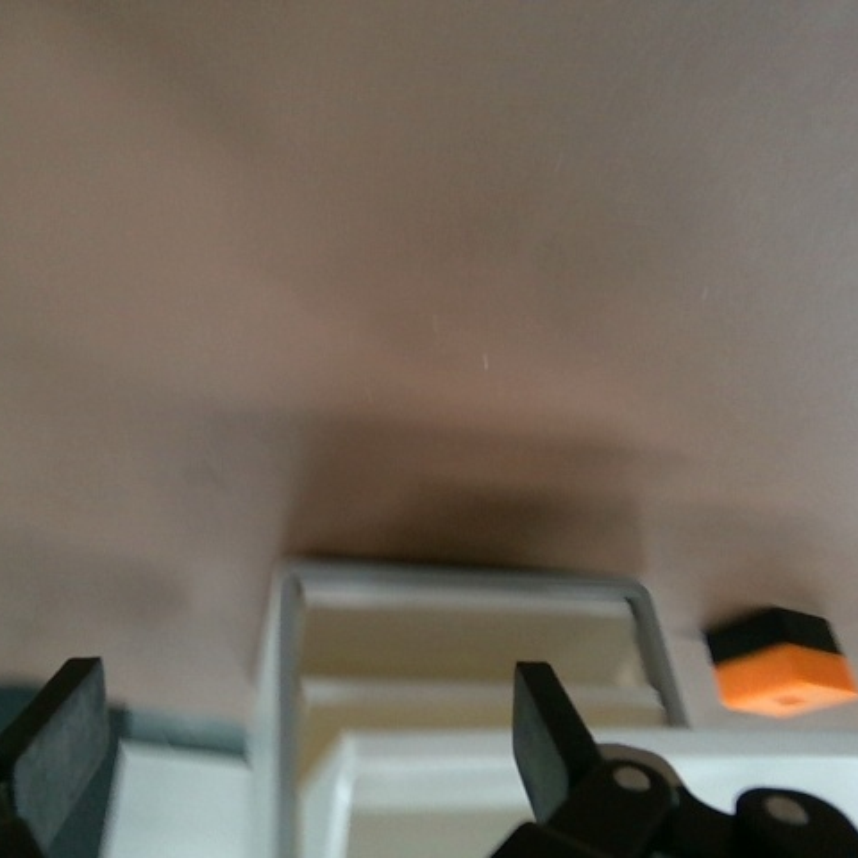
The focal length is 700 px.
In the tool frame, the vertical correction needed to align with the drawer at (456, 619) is 10.6 centimeters down.
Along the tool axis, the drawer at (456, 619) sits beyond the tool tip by 34.9 centimeters.
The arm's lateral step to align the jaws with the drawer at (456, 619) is 8.8 centimeters to the right.
